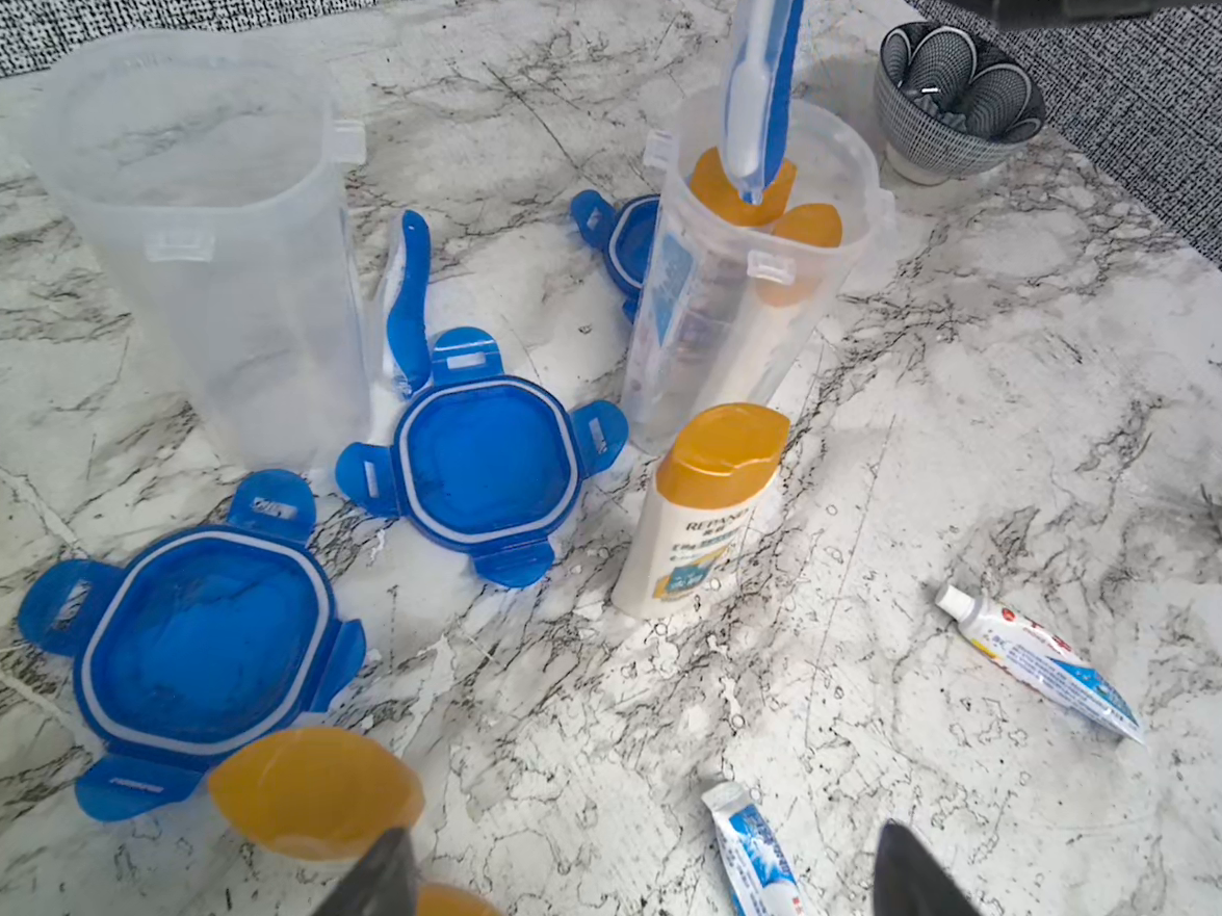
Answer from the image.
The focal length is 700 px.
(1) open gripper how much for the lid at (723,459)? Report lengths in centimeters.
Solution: 3.1
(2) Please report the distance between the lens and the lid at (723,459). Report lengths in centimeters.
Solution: 20.3
